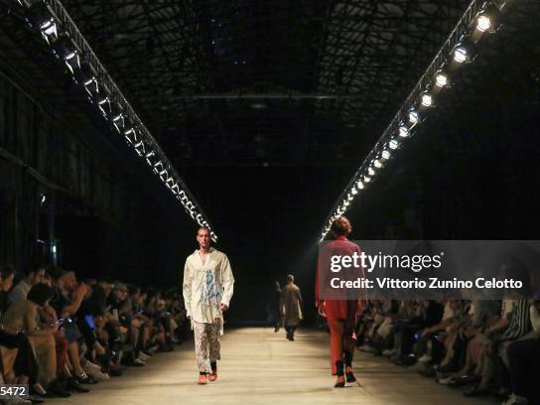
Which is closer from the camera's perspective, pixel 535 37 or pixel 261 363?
pixel 261 363

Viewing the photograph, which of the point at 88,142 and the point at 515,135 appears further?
the point at 88,142

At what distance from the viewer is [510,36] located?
20494 mm

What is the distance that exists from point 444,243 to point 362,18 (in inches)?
364

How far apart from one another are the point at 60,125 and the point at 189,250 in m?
14.7

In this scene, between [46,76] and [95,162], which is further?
[95,162]

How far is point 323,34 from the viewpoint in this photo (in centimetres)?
2299

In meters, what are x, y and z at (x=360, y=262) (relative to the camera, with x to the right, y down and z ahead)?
(0.83, 0.55, 9.90)

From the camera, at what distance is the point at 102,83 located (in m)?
16.1

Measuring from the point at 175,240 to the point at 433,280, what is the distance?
1691 centimetres

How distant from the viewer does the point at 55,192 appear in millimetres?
23038

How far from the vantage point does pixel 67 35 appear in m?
13.3

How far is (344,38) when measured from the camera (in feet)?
76.3

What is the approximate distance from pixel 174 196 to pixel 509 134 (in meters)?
12.9

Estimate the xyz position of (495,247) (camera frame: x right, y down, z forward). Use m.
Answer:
(5.02, 1.00, 24.07)

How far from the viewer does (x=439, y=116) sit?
84.0 ft

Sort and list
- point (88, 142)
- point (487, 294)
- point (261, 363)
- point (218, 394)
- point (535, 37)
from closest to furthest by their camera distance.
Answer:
point (218, 394)
point (487, 294)
point (261, 363)
point (535, 37)
point (88, 142)

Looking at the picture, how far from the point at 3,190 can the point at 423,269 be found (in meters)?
9.83

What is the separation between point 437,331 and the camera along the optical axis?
13.0 metres

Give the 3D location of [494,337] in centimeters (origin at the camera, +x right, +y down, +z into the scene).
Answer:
(203, 121, 975)

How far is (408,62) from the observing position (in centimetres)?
2336

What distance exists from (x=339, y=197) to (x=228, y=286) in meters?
21.8

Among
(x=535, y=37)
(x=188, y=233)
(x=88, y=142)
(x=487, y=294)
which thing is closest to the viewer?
(x=487, y=294)
